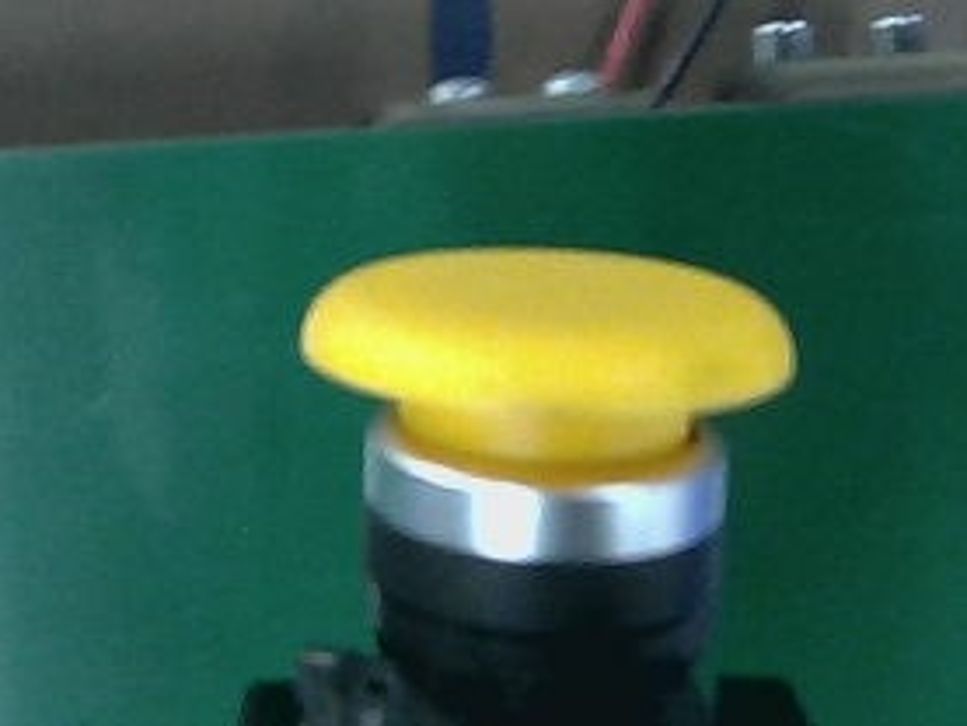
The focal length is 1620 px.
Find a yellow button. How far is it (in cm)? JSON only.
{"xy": [539, 364], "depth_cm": 13.8}
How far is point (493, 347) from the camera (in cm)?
14.0
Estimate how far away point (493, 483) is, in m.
0.14
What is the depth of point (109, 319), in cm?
20.3
